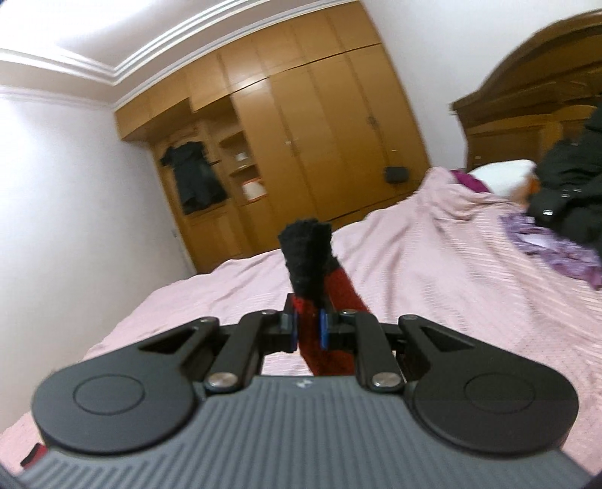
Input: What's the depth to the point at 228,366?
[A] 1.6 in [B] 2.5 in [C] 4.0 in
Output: B
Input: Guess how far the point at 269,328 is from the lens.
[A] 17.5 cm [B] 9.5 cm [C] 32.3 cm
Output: B
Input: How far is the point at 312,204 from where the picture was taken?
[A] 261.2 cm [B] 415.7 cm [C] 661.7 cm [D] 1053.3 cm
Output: A
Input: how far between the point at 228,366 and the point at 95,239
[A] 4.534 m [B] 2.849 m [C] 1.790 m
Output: B
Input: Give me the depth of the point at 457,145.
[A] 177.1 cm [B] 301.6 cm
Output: A
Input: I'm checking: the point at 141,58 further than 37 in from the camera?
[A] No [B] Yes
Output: B
